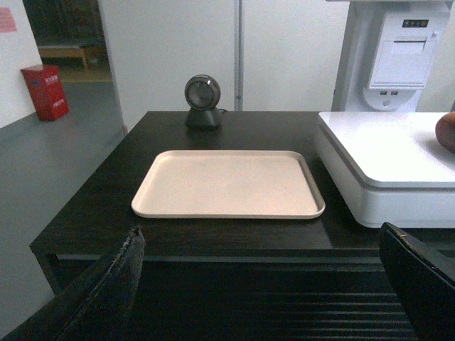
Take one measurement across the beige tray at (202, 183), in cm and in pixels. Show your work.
True size ≈ 29.8 cm
Opposite edges: (141, 183), (316, 185)
Apparent size = √((316 − 141)² + (185 − 183)²) = 175 px
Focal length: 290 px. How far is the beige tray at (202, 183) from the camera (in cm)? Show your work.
Distance from the camera = focal length × true size ÷ apparent size = 290 × 29.8 ÷ 175 = 49.4 cm
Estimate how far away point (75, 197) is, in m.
0.47
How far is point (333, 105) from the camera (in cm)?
72.1
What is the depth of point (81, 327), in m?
0.07
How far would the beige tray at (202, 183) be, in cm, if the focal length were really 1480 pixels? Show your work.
Distance from the camera = focal length × true size ÷ apparent size = 1480 × 29.8 ÷ 175 = 252.0 cm
